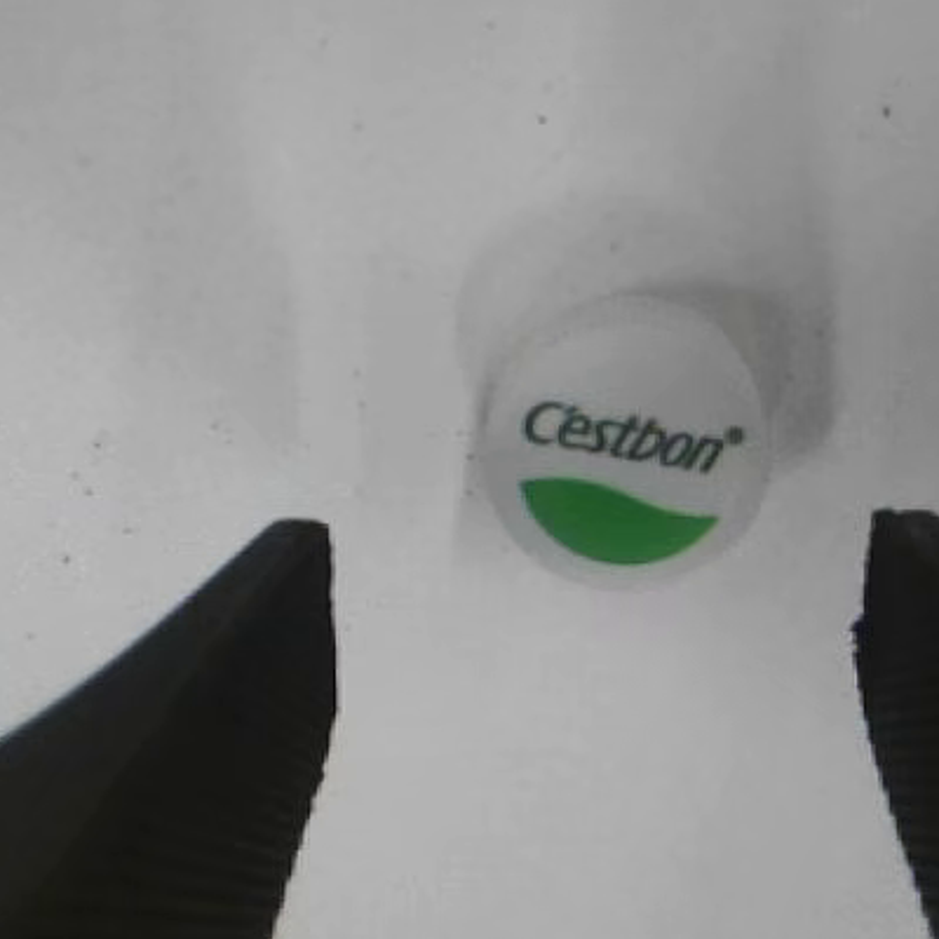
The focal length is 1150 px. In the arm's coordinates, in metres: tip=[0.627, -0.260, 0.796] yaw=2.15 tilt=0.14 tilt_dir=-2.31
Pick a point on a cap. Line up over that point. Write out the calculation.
Cap: at (613, 435)
Spot straight below the gripper: (605, 604)
Error right in the image: about 0.001 m
Error up in the image: about 0.020 m
Image right, in the arm's axes = (cos(yaw), sin(yaw)) = (cos(2.15), sin(2.15)) = (-0.547, 0.837)
Image up, in the arm's axes = (-sin(yaw), cos(yaw)) = (-0.837, -0.547)
Move = error right * image right + error up * image up = 0.001 * (-0.547, 0.837) + 0.020 * (-0.837, -0.547) = (-0.017, -0.010) m
Goal = tip + move = (0.627, -0.260) + (-0.017, -0.010) = (0.610, -0.270) m
Distance to move = sqrt((-0.017)^2 + (-0.010)^2) = 0.01972 m
Lined up to begin with (within 0.02 m)? 0.01972 < 0.02, so yes
